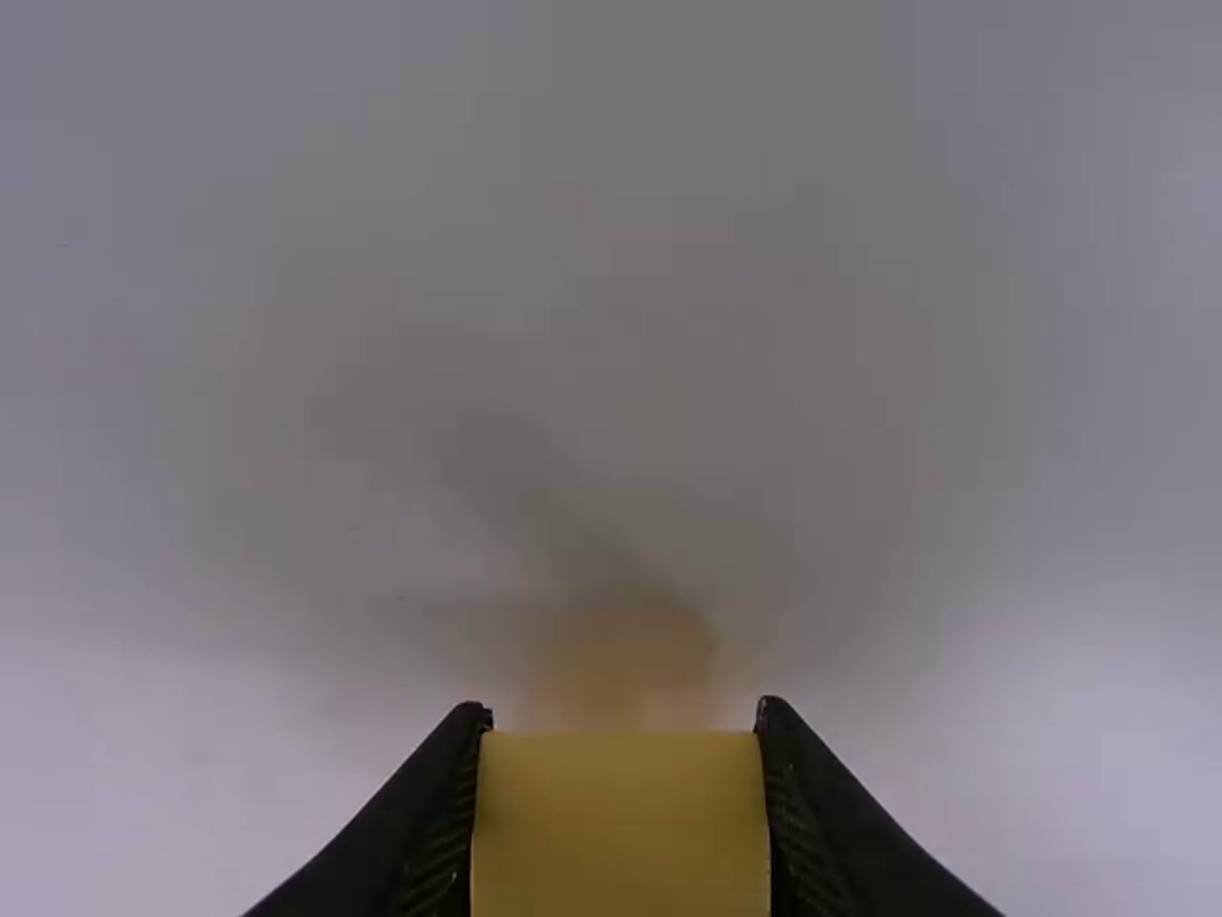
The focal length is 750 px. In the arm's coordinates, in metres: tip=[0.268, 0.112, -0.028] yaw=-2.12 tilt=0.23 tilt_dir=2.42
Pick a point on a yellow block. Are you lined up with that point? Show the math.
Yellow block: pixel (623, 826)
Where the gripper would land: (618, 741)
Error right in the picture ≈ 0.001 m
Error up in the picture ≈ 0.005 m (as if seen from straight overhead; perspective puts the point's pixel below the landing spot)
Picture right, in the arm's axes = (cos(yaw), sin(yaw)) = (cos(-2.12), sin(-2.12)) = (-0.522, -0.853)
Picture up, in the arm's axes = (-sin(yaw), cos(yaw)) = (0.853, -0.522)
Move = error right × picture right + error up × picture up = 0.001 × (-0.522, -0.853) + 0.005 × (0.853, -0.522) = (0.004, -0.003) m
Target = tip + move = (0.268, 0.112) + (0.004, -0.003) = (0.272, 0.109) m
Length of the move = √(0.004² + (-0.003)²) = 0.005 m
Lined up (within 0.02 m)? 0.005 < 0.02, so yes
